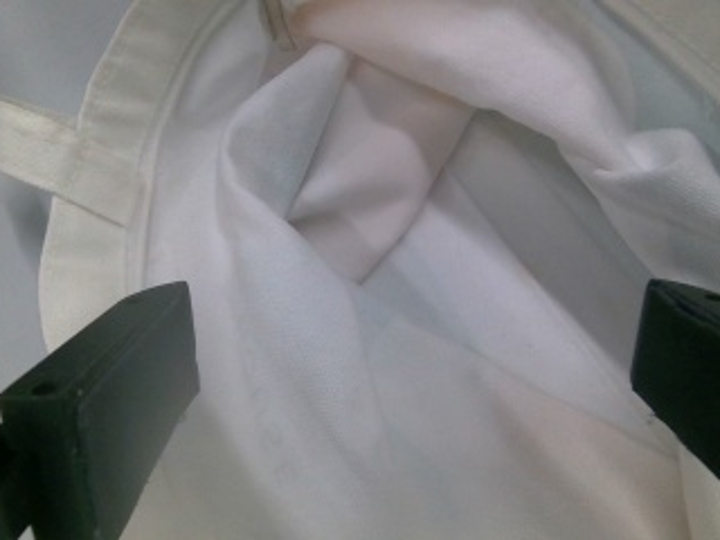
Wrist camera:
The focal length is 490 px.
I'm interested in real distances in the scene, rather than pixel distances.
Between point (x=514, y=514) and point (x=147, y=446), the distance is 108 mm.
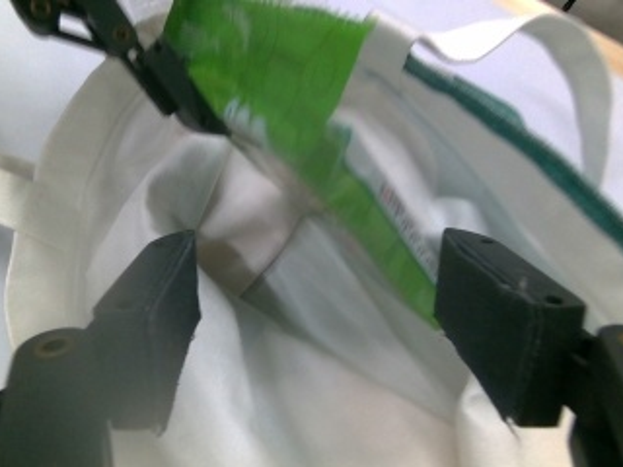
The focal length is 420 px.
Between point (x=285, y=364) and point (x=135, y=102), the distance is 161 mm.
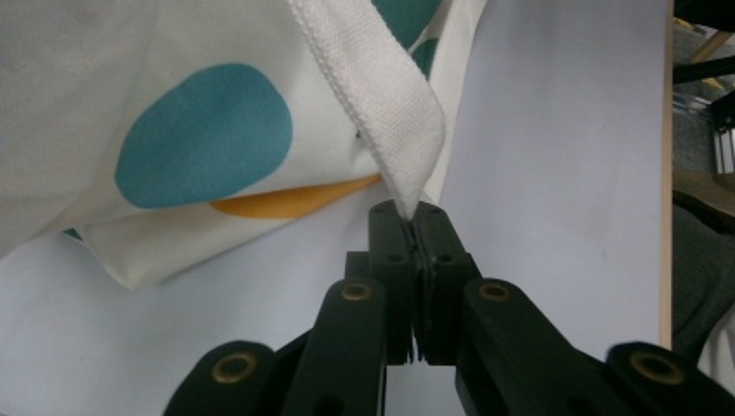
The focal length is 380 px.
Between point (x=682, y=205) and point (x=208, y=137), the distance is 441 mm.
